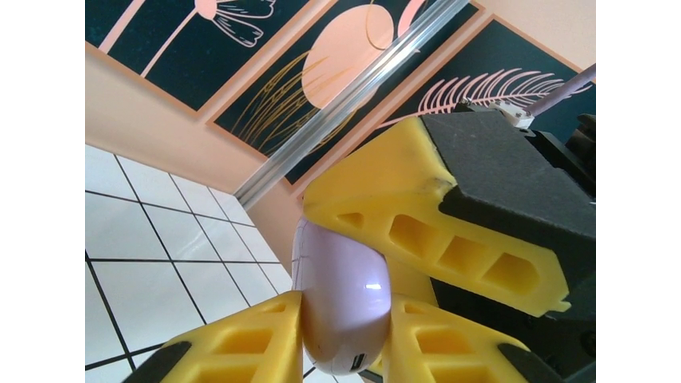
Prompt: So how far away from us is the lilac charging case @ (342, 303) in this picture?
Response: Roughly 7.5 centimeters

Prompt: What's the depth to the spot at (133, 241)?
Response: Roughly 35.6 centimeters

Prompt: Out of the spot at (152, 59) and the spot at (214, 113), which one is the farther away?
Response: The spot at (214, 113)

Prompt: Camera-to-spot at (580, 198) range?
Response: Roughly 6.8 centimeters

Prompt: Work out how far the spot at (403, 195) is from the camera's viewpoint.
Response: Roughly 6.7 centimeters

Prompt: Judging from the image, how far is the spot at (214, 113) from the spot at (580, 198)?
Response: Roughly 58.4 centimeters

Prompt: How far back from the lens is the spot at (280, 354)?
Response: Roughly 6.1 centimeters

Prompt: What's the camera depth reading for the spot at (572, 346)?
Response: Roughly 8.7 centimeters

